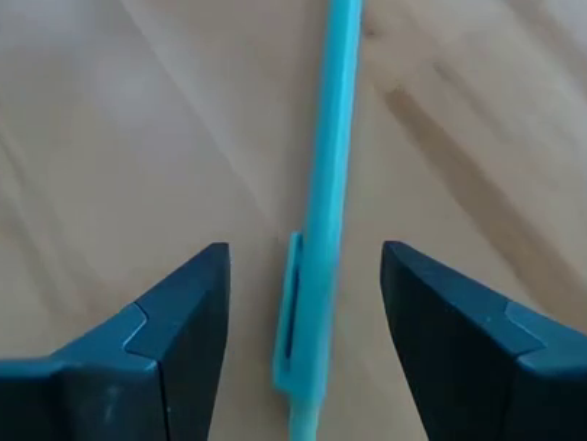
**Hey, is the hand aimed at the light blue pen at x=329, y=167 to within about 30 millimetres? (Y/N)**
Y

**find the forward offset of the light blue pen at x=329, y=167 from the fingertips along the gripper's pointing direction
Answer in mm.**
approximately 18 millimetres

